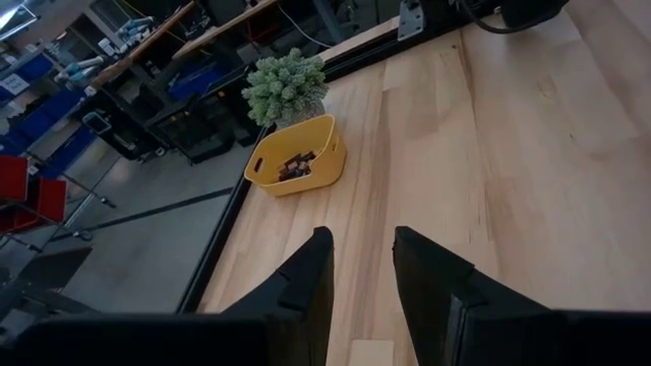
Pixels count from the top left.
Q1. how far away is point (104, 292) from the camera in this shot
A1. 241.3 centimetres

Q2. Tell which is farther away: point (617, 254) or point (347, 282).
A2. point (347, 282)

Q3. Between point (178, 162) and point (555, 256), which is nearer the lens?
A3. point (555, 256)

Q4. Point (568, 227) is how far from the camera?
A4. 27.6 centimetres

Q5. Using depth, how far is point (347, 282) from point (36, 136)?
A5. 471.1 centimetres

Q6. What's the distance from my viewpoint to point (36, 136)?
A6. 366.0 centimetres

